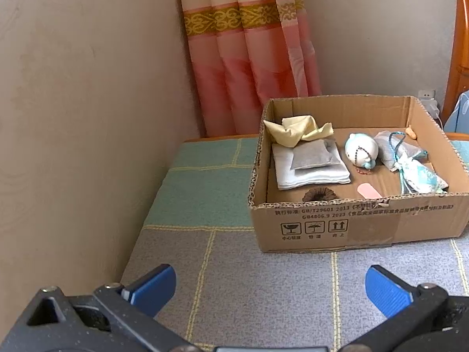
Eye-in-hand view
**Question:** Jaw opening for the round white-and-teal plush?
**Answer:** 47 mm.

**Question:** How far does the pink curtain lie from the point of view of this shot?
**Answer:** 629 mm.

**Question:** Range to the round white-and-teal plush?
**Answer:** 369 mm.

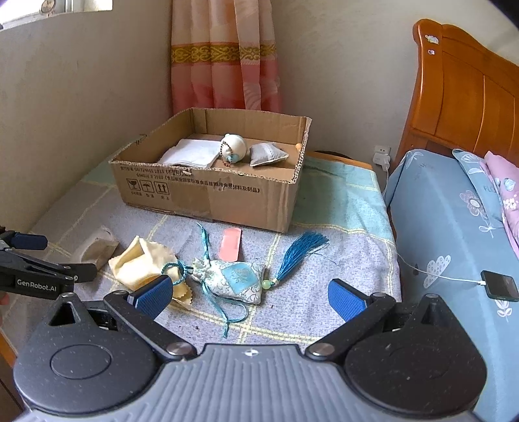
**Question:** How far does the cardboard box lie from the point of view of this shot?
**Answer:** 282 mm.

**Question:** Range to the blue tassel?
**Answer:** 266 mm.

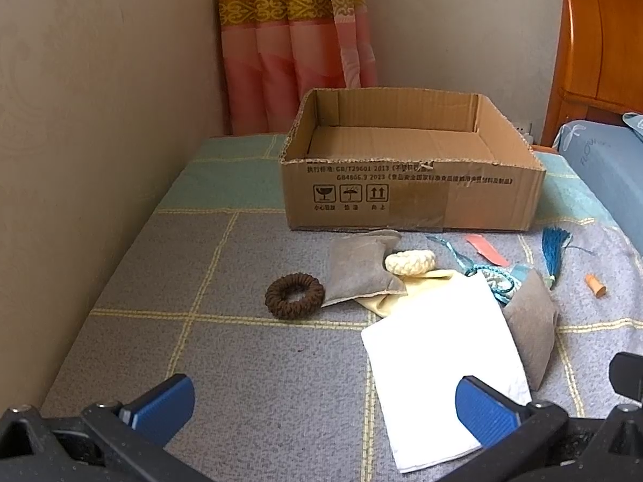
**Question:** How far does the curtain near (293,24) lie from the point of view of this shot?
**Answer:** 674 mm.

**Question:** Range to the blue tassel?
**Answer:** 347 mm.

